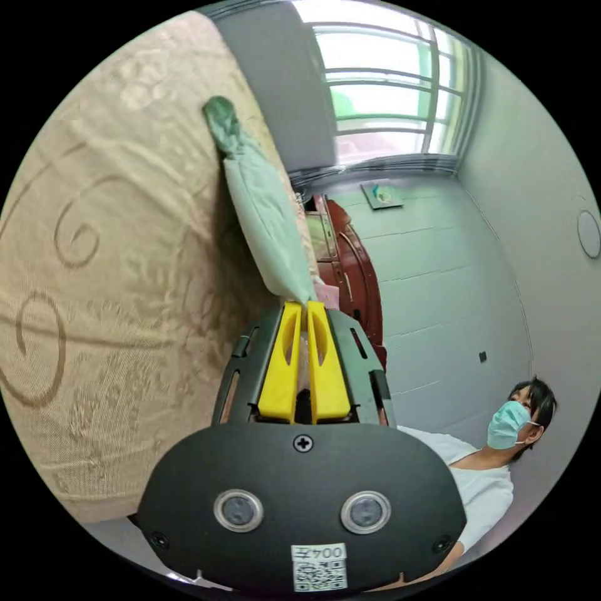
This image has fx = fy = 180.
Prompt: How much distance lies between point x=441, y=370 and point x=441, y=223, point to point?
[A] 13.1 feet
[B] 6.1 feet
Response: [B]

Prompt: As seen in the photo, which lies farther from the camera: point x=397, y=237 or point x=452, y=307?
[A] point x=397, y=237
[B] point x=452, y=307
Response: [A]

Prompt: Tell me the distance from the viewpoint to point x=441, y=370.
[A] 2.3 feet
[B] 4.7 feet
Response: [B]

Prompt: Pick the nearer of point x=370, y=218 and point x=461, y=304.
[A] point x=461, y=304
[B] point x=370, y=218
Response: [A]

